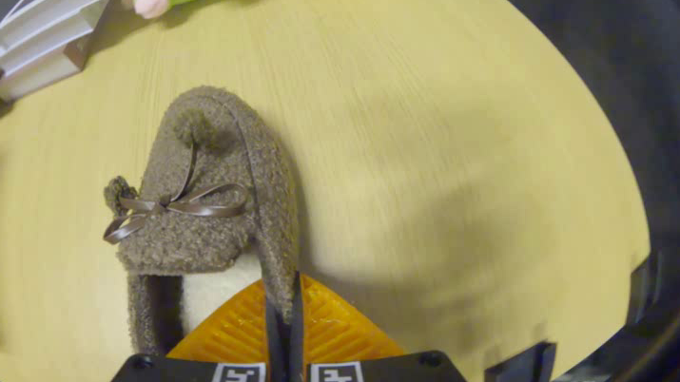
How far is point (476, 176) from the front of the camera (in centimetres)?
22.4

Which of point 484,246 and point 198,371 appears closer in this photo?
point 198,371

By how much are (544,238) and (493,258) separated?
54 mm

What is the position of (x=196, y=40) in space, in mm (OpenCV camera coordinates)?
(-145, -179, 262)

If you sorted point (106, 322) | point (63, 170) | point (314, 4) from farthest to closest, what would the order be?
point (314, 4) → point (63, 170) → point (106, 322)

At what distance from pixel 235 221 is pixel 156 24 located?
325 millimetres

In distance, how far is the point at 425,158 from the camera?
0.23 meters

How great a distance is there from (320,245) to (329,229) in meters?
0.01

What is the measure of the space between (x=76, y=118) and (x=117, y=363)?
0.28 m

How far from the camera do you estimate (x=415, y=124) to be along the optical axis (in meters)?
0.24

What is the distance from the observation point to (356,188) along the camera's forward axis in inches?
8.61

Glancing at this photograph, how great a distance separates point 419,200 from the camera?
21.7cm

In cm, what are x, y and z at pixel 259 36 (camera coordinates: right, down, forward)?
(-7.5, -17.4, 26.3)

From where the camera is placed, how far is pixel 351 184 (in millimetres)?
219

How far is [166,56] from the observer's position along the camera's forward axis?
256 millimetres

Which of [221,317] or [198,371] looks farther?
[221,317]

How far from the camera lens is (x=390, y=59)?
0.26 metres

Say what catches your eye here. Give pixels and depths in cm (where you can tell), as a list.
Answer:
- brown fuzzy shoe [206,185]
- wooden table [434,139]: 23.2 cm
